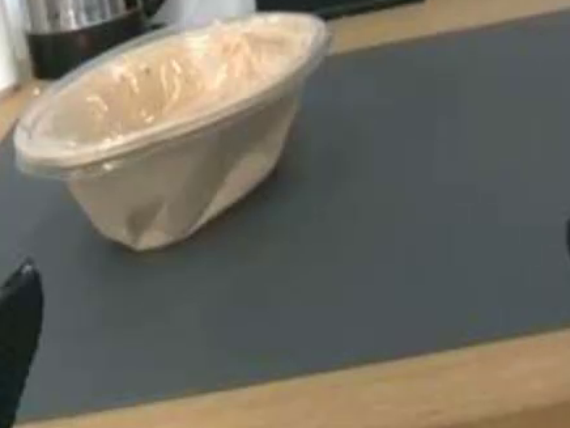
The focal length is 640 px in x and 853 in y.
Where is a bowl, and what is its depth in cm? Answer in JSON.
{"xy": [158, 131], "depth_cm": 30.5}
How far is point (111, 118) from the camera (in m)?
0.402
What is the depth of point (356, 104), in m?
0.506
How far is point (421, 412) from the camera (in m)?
0.221
